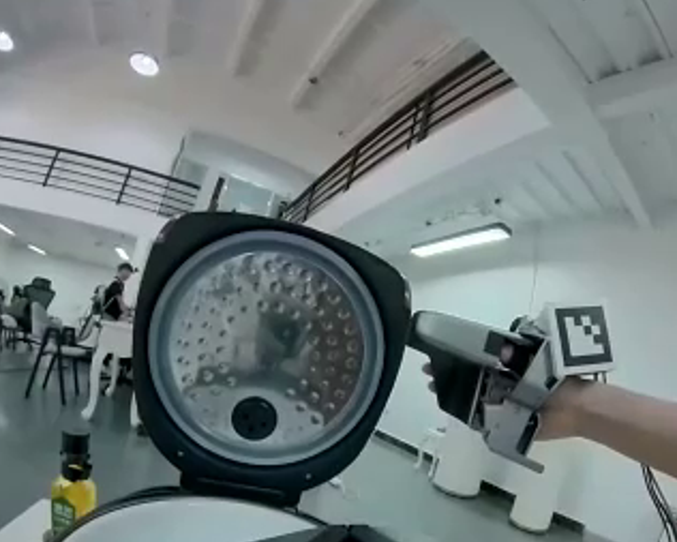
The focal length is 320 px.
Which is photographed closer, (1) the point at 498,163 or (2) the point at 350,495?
(2) the point at 350,495

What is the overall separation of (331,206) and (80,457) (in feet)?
13.39

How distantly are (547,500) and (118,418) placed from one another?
3.40 meters

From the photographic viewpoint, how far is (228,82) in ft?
22.11

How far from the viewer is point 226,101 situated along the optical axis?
6.72 meters

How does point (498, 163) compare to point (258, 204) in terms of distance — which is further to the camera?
point (258, 204)

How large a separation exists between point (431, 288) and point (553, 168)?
2.06 meters

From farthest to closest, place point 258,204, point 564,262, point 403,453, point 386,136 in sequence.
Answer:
point 258,204, point 386,136, point 403,453, point 564,262

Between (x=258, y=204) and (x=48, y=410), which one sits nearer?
(x=48, y=410)

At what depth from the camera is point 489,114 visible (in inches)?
84.89

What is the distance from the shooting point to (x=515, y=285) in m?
2.93

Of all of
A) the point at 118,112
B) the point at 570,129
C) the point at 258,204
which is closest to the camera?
the point at 570,129

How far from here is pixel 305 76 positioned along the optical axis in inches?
250.57

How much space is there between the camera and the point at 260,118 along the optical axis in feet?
23.02

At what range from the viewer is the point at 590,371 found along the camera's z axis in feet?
0.73

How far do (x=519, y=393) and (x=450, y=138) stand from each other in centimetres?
261.7

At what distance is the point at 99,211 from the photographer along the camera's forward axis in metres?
5.20

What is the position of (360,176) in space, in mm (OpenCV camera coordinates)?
(267, -1148, 4035)

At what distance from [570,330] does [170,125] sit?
24.895ft

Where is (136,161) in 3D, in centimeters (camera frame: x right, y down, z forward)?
(-379.8, -227.1, 582.2)

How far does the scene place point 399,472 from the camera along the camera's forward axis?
248.6 cm

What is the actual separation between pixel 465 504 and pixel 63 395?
3.44m

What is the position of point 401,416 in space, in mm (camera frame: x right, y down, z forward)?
(787, 1749, 3618)
